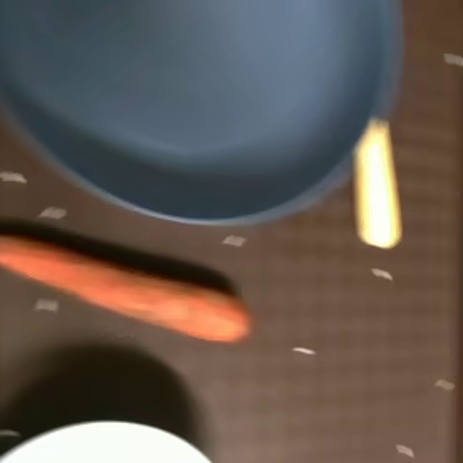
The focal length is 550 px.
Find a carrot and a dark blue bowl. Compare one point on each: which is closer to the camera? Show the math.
Carrot: at (166, 302), depth: about 26.1 cm
Dark blue bowl: at (200, 103), depth: about 28.8 cm
Compare the depths: 26.1 < 28.8
Answer: carrot
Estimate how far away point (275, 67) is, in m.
0.304
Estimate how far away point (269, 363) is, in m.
0.311
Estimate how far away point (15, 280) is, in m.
0.255
